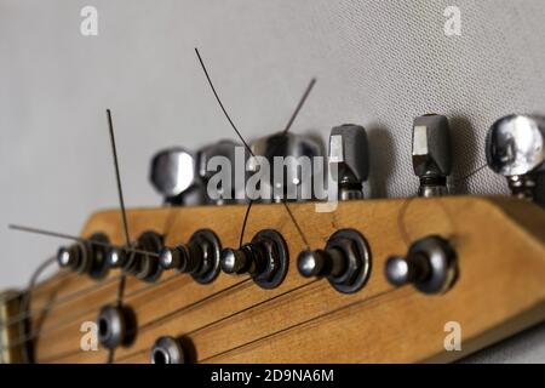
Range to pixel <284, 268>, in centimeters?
34.7cm
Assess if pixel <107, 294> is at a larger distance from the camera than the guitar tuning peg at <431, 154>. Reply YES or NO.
YES
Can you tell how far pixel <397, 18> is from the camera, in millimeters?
358mm
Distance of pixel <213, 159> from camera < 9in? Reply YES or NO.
NO
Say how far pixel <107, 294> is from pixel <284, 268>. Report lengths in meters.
0.092m
